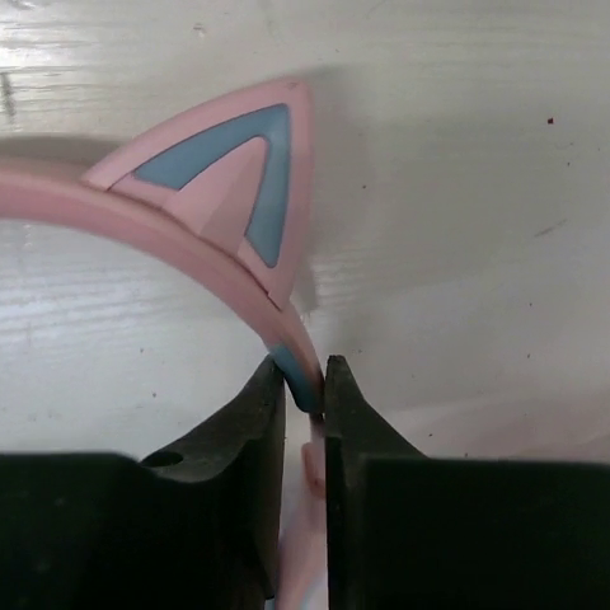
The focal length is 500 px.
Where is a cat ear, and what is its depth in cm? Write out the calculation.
Position in the image: (226, 165)
Edges: (191, 231), (288, 80)
Size in the image = √((288 − 191)² + (231 − 80)²) = 179 px
Physical size ≈ 4.2 cm
Depth = focal length × physical size ÷ size in the image = 500 × 4.2 ÷ 179 = 11.7 cm
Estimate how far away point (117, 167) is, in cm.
10.9
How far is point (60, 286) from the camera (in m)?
0.142
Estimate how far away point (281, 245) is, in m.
0.120
